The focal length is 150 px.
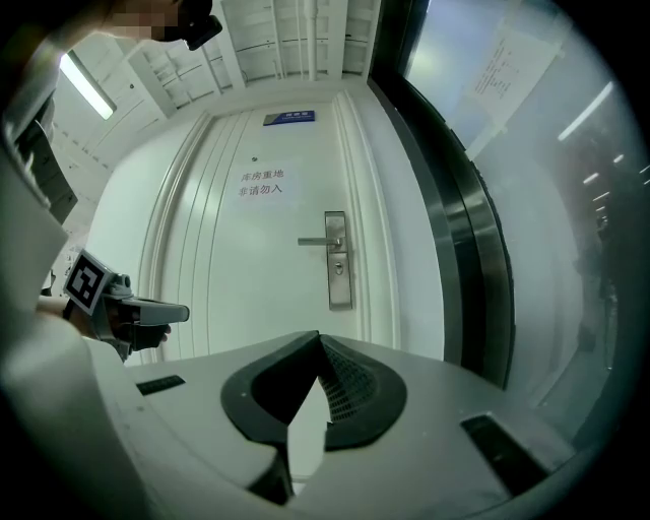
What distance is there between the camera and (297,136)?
640 millimetres

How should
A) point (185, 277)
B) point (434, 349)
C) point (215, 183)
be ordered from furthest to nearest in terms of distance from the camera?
point (215, 183), point (185, 277), point (434, 349)

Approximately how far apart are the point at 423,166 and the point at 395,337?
64.8cm

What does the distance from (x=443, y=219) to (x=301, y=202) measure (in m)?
0.514

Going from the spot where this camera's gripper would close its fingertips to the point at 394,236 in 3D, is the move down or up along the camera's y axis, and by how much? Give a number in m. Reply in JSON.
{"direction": "up", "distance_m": 0.124}

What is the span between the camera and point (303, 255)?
0.506 meters

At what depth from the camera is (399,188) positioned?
0.531m

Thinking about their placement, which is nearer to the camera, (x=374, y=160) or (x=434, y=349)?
(x=434, y=349)

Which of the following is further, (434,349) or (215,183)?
(215,183)

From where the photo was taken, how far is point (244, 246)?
51.1 centimetres

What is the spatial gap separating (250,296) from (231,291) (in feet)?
0.249

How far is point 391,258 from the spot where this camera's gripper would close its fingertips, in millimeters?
403

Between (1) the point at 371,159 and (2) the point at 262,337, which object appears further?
(1) the point at 371,159

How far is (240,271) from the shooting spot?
0.491 meters

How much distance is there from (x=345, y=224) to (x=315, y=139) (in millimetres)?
483

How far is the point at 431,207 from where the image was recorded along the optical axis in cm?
49.4

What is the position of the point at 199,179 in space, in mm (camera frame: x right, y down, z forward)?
(-617, -388, 585)

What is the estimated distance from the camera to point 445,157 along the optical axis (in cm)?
47.7

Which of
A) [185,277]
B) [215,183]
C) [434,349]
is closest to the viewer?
[434,349]

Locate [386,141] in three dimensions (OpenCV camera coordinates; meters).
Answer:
(0.297, -0.552, 0.598)

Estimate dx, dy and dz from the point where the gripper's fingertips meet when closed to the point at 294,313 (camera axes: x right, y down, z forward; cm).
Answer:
(-8.8, 12.4, 35.7)

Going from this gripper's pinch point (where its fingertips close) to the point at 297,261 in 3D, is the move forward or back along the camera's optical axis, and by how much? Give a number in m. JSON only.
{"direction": "forward", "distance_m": 0.394}

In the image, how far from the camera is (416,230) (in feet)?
1.619

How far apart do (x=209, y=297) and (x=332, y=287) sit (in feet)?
1.447

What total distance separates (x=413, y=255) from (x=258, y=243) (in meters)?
0.536

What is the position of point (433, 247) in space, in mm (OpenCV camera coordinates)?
(391, -37, 481)

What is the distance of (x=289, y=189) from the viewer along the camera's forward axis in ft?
1.851
